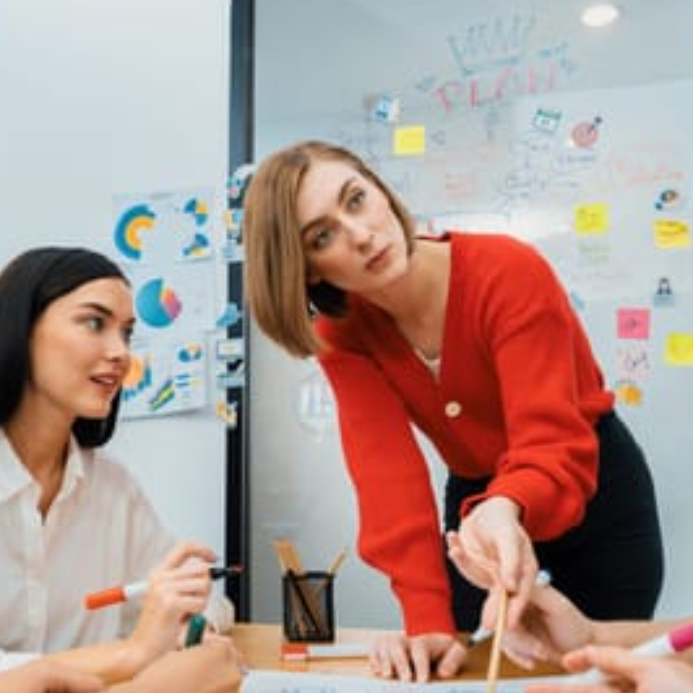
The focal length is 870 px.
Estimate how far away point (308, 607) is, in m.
1.349
